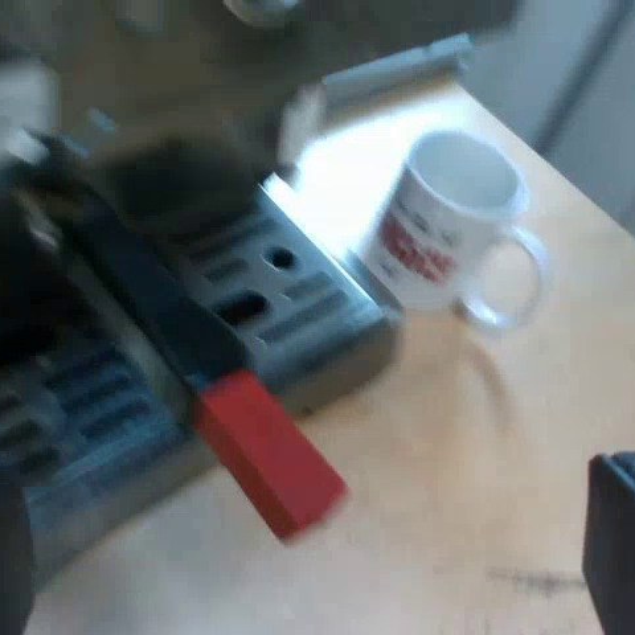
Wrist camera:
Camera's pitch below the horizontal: 48 deg
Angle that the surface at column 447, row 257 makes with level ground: 78 deg
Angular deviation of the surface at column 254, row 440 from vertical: 87 deg
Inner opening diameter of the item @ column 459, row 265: 7 cm
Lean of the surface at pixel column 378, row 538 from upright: 90 deg
